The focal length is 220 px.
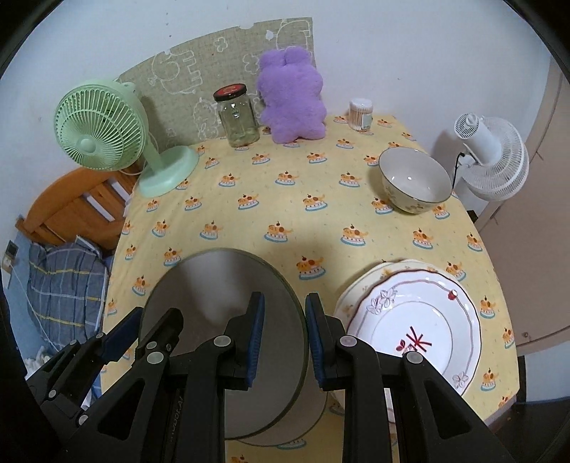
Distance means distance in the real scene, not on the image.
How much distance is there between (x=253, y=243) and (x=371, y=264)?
177 millimetres

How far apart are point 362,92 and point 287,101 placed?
234 millimetres

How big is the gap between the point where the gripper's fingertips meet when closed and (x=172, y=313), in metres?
0.078

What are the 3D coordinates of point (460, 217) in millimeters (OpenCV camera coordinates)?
(324, -48, 302)

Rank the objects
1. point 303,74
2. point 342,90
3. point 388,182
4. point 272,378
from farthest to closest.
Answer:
point 342,90
point 303,74
point 388,182
point 272,378

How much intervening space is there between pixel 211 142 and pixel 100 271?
2.301 ft

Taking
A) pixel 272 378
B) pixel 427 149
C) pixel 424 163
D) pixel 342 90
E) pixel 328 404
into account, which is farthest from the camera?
pixel 427 149

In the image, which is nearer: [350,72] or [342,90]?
[350,72]

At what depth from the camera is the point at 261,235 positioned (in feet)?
1.109

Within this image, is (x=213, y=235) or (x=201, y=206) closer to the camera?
(x=213, y=235)

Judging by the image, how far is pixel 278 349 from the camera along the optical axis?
0.116 meters

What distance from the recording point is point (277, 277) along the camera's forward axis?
0.121m

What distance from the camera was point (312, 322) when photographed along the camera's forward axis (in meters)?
0.093

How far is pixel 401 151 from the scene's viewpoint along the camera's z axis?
307 mm

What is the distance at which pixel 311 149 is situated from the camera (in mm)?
429

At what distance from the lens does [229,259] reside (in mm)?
137

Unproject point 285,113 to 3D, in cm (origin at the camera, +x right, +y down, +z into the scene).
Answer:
(0.4, -26.6, 38.9)

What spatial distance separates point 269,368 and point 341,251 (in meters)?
0.220

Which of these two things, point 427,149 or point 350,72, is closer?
point 350,72

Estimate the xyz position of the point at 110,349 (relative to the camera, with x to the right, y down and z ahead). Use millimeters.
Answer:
(-113, 69, 99)

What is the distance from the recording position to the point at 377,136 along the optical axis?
0.433 meters

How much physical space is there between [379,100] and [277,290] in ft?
1.957

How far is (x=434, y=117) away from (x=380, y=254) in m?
0.572

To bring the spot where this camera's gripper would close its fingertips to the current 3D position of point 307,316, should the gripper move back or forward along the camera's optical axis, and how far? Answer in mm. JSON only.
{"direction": "back", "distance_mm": 23}

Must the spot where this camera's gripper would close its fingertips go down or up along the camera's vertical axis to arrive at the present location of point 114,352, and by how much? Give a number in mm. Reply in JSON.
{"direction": "down", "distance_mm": 36}

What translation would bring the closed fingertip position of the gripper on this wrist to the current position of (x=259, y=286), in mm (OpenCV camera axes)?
(-15, -11, 2)

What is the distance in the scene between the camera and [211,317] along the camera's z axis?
155 millimetres
